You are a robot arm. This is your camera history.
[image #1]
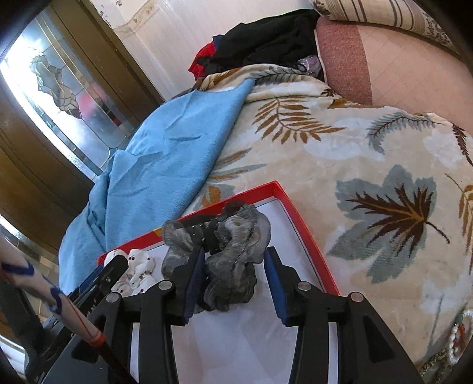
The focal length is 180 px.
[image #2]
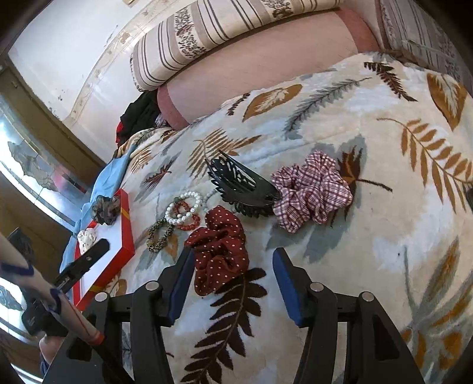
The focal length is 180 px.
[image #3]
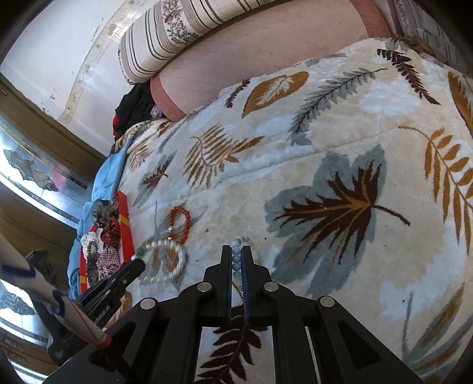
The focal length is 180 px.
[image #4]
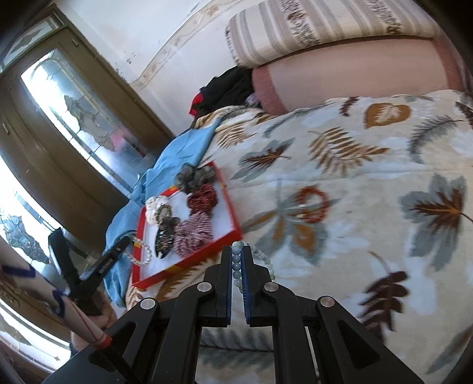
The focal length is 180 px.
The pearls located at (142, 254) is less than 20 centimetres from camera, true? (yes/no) no
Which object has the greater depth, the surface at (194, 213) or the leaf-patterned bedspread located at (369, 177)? surface at (194, 213)
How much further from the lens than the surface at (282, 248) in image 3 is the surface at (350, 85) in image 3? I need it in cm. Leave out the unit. 3
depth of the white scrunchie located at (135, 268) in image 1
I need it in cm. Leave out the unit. 17
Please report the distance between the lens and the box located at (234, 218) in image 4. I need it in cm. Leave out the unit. 30
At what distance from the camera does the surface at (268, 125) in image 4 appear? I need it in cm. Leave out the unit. 51
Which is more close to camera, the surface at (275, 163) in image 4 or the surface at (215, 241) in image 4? surface at (215, 241) in image 4
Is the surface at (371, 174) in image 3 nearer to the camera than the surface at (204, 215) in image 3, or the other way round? surface at (371, 174) in image 3
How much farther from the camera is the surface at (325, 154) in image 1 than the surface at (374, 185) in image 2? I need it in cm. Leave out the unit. 7
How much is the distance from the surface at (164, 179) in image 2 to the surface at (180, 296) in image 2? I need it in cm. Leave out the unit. 32
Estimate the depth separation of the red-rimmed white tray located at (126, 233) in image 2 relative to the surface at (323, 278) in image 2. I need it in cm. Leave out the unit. 18
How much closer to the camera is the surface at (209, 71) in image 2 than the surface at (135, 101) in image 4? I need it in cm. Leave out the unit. 58
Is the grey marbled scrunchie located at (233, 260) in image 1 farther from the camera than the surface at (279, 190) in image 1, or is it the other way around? surface at (279, 190) in image 1
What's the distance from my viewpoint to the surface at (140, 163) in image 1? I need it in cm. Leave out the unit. 35
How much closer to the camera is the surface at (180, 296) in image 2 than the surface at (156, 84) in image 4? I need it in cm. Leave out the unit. 92
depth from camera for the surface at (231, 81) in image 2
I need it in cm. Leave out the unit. 46
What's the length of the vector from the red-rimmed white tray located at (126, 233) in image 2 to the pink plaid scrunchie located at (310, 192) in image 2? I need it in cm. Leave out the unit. 33
